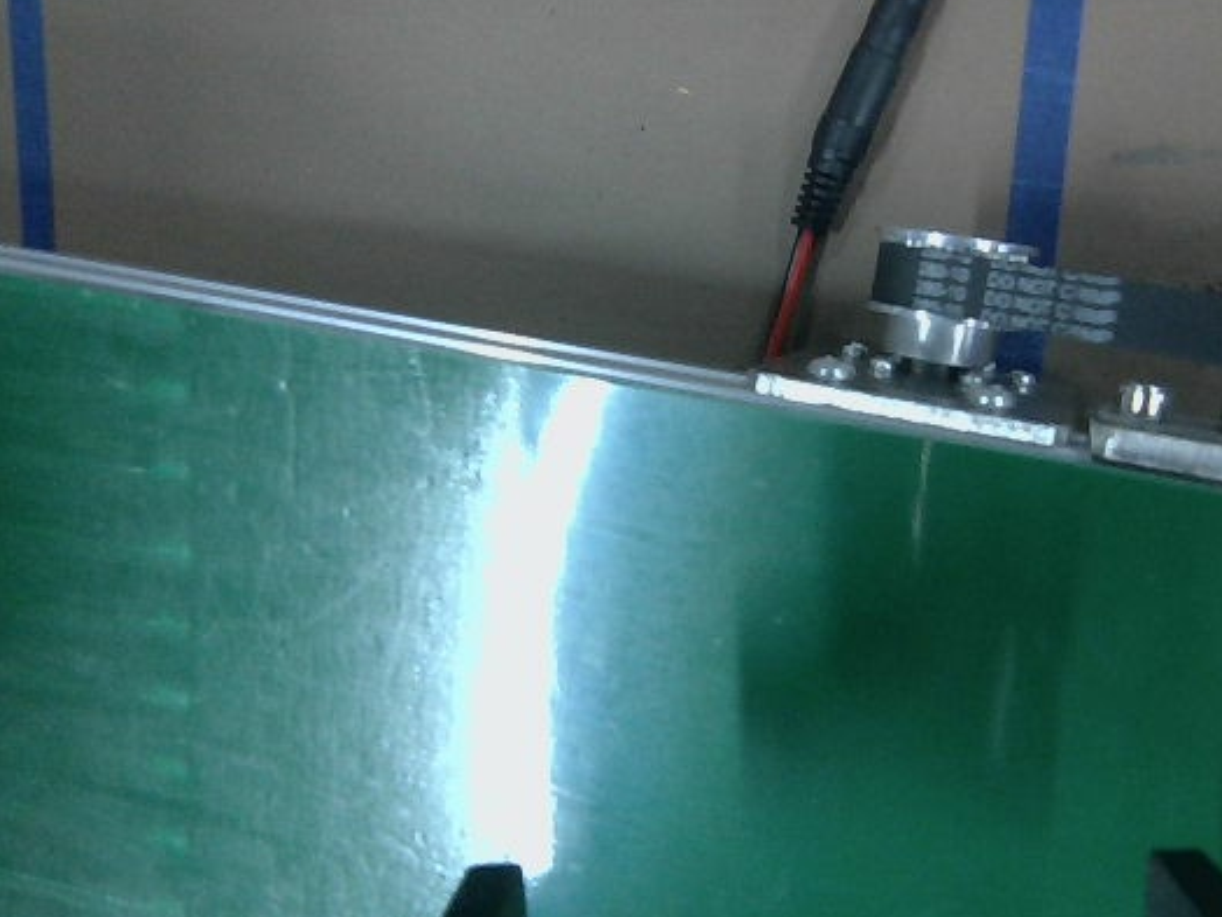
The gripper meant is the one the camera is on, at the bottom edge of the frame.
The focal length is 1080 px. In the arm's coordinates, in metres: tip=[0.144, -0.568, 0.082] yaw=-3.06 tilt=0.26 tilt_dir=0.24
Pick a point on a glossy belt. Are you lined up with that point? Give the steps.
Glossy belt: at (931, 696)
Where the gripper would land: (848, 839)
Offset right in the image: about 0.014 m
Offset up in the image: about 0.025 m
Image right, in the arm's axes = (cos(yaw), sin(yaw)) = (cos(-3.06), sin(-3.06)) = (-0.997, -0.082)
Image up, in the arm's axes = (-sin(yaw), cos(yaw)) = (0.082, -0.997)
Move = offset right * image right + offset up * image up = 0.014 * (-0.997, -0.082) + 0.025 * (0.082, -0.997) = (-0.012, -0.026) m
Target = tip + move = (0.144, -0.568) + (-0.012, -0.026) = (0.132, -0.594) m
Length of the move = sqrt((-0.012)^2 + (-0.026)^2) = 0.029 m
Lined up (within 0.02 m)? 0.029 >= 0.02, so no
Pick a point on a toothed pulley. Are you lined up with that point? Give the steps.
Toothed pulley: at (938, 339)
Where the gripper would land: (848, 839)
Offset right in the image: about 0.013 m
Offset up in the image: about 0.079 m
Image right, in the arm's axes = (cos(yaw), sin(yaw)) = (cos(-3.06), sin(-3.06)) = (-0.997, -0.082)
Image up, in the arm's axes = (-sin(yaw), cos(yaw)) = (0.082, -0.997)
Move = offset right * image right + offset up * image up = 0.013 * (-0.997, -0.082) + 0.079 * (0.082, -0.997) = (-0.006, -0.080) m
Target = tip + move = (0.144, -0.568) + (-0.006, -0.080) = (0.138, -0.648) m
Length of the move = sqrt((-0.006)^2 + (-0.080)^2) = 0.080 m
Lined up (within 0.02 m)? 0.080 >= 0.02, so no
